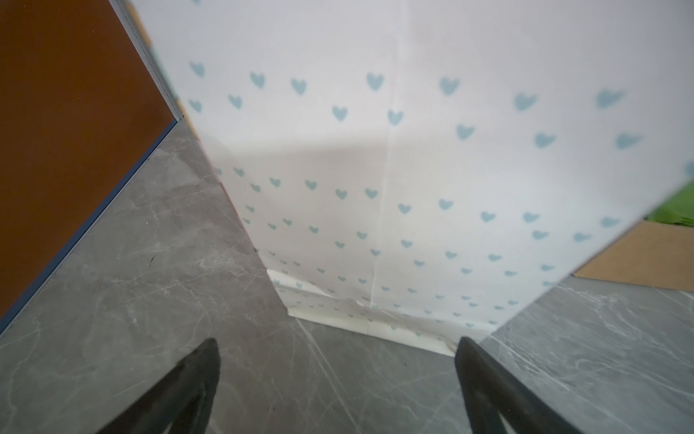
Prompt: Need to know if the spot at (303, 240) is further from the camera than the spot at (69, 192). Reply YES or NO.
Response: NO

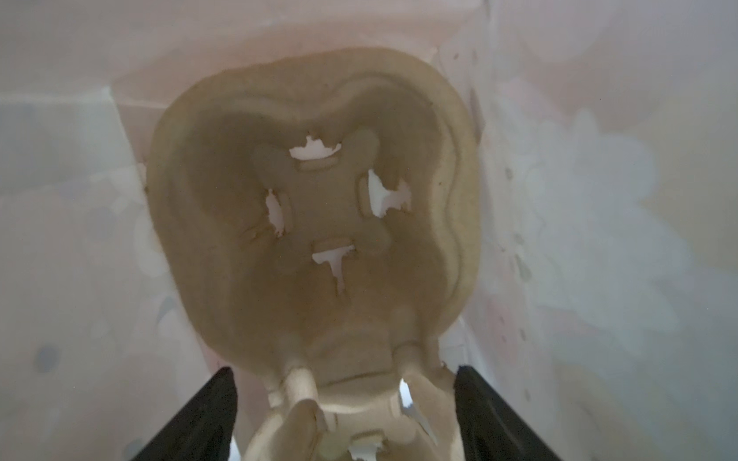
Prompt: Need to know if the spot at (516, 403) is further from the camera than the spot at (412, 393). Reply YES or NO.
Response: YES

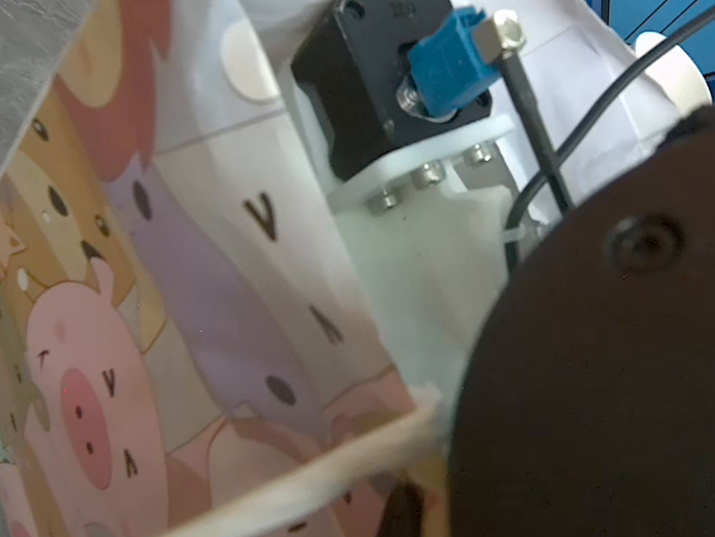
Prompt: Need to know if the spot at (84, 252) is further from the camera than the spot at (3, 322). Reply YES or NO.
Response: NO

